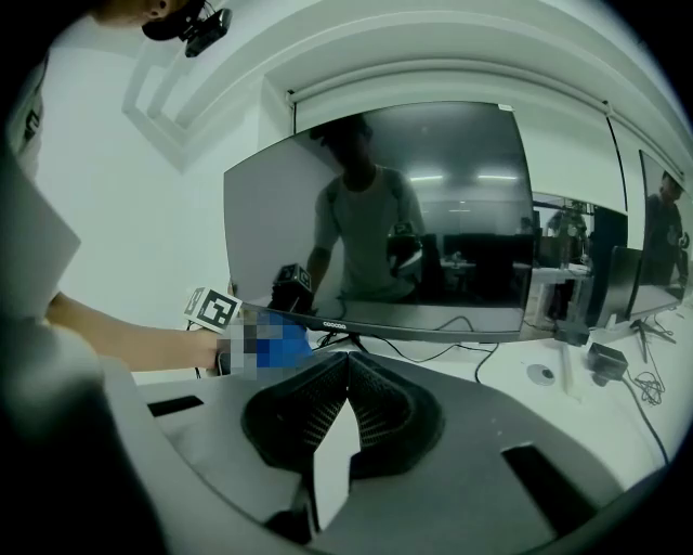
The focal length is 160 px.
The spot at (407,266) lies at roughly 23.1 cm from the camera.
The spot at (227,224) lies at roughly 35.9 cm from the camera.
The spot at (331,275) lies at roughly 27.9 cm from the camera.
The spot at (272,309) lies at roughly 34.7 cm from the camera.
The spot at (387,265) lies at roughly 24.2 cm from the camera.
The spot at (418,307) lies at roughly 23.7 cm from the camera.
